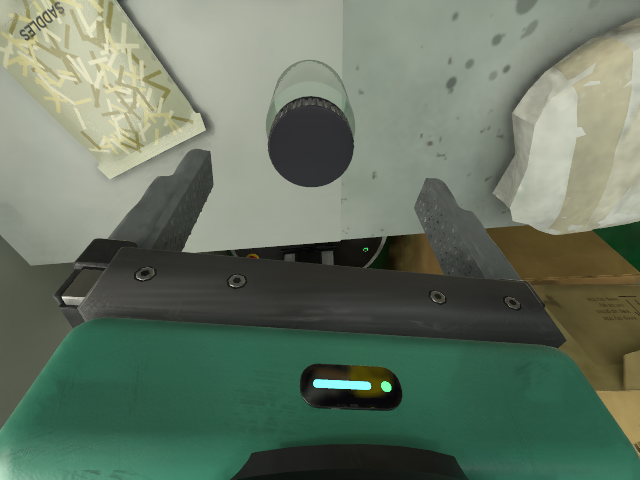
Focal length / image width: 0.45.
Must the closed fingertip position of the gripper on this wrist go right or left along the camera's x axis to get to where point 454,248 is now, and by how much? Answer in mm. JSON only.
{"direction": "right", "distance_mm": 56}

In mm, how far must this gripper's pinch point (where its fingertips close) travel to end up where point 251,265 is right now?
95

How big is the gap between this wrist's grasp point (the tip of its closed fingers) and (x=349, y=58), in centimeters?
17.2

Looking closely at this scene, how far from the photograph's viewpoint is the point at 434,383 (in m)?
0.059

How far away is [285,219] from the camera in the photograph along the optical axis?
38.3 centimetres

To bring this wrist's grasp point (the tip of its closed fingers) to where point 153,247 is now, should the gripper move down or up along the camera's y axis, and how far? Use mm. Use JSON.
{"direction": "down", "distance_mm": 34}

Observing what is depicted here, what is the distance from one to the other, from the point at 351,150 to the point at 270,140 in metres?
0.054

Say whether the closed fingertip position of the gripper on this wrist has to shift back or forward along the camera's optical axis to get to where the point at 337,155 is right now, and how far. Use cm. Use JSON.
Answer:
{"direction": "forward", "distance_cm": 4.4}

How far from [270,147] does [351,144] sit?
54 mm

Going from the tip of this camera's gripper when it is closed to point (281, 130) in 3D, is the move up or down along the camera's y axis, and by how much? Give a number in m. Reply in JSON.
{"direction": "up", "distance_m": 0.039}

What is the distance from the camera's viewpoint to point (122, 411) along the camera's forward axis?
4.8 centimetres

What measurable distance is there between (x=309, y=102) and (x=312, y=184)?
5.5 centimetres

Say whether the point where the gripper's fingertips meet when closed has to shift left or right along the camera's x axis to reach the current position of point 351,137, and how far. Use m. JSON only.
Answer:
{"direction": "right", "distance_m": 0.021}

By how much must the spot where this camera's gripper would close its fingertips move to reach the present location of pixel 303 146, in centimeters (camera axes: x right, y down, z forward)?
(-1.1, -3.1, 3.9)

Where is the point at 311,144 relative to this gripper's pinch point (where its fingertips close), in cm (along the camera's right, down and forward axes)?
(-0.5, -3.2, 3.9)

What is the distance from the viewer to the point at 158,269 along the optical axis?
72 mm

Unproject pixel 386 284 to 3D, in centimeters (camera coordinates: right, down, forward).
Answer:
(1.7, 1.2, 7.9)

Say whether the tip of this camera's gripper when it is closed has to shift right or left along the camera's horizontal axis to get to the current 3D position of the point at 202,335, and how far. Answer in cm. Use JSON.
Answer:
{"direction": "left", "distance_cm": 2.3}

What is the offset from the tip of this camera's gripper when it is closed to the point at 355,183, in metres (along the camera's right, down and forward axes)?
(0.042, -0.034, 0.192)

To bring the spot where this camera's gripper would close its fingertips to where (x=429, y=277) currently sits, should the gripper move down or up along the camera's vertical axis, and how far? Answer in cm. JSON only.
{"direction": "down", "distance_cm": 4.2}
